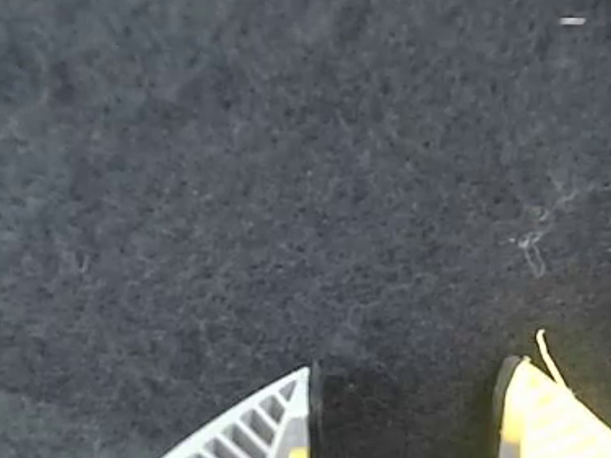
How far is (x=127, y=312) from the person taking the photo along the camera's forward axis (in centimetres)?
13.6

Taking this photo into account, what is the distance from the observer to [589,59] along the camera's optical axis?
11.5cm

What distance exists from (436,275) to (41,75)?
0.242 feet

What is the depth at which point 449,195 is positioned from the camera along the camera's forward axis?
0.407 feet

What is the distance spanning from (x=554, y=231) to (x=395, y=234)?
2.7cm

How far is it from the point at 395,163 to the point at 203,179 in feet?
0.108

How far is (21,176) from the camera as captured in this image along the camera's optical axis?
133mm

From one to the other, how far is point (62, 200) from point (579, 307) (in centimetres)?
9.2

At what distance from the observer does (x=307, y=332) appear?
134 millimetres

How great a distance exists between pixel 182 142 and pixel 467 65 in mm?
49

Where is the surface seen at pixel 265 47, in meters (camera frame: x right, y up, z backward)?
(-0.006, 0.029, -0.122)

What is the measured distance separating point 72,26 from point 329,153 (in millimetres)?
45

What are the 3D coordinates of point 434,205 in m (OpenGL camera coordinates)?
(0.022, 0.004, -0.125)

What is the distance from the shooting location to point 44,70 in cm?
12.8

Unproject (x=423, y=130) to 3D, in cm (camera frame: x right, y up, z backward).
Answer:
(2.0, 1.6, -12.2)

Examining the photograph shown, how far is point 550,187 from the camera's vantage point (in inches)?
4.74

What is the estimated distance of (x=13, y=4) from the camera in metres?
0.125

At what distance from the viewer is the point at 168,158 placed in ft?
0.422
